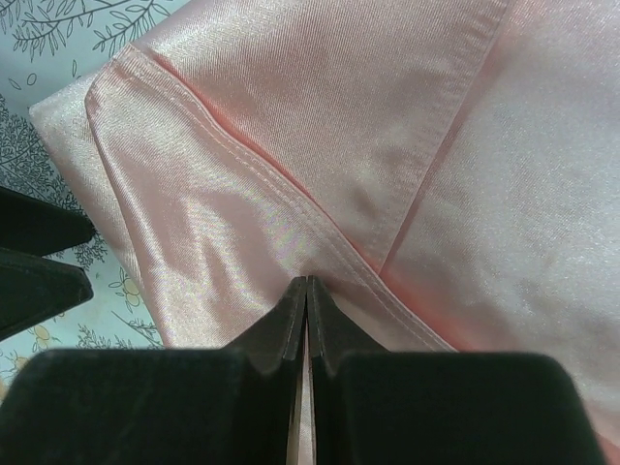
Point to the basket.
I can't tell, because I don't see any basket.
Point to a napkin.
291,126
